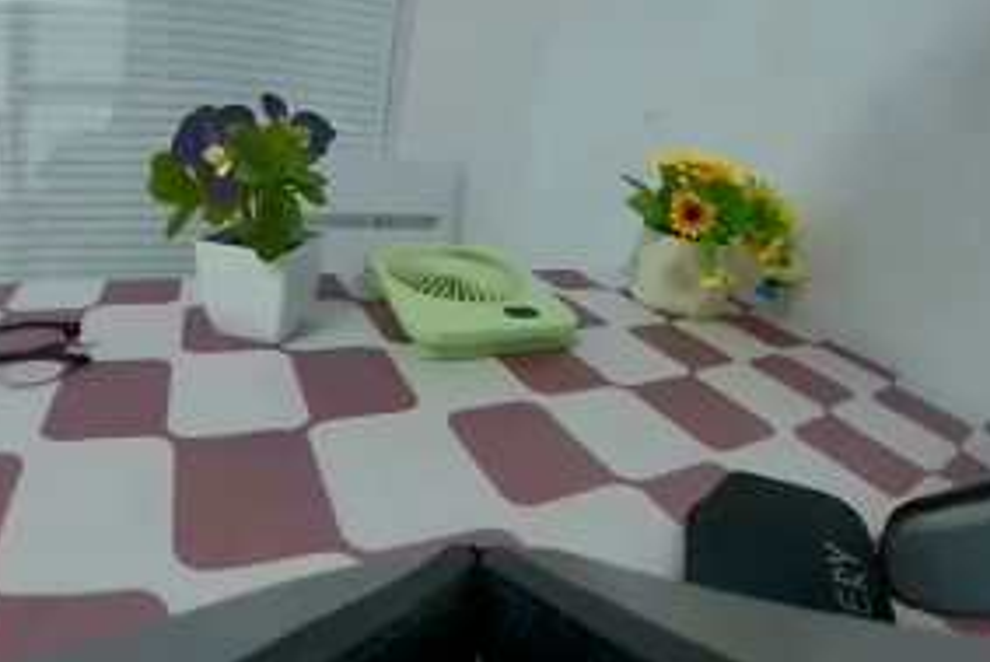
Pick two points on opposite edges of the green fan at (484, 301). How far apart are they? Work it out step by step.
True size ≈ 12.9 cm
Endpoints: (390, 301), (561, 301)
Size in the image = 561 - 390 = 171 px
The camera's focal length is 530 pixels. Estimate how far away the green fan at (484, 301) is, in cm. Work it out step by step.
Depth = focal length · true size / size in the image = 530 · 12.9 / 171 = 40.0 cm
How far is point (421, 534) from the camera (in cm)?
19.8
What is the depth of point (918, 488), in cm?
25.6
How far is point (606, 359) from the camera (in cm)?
38.5
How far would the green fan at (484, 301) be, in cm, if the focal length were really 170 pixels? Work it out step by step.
Depth = focal length · true size / size in the image = 170 · 12.9 / 171 = 12.8 cm
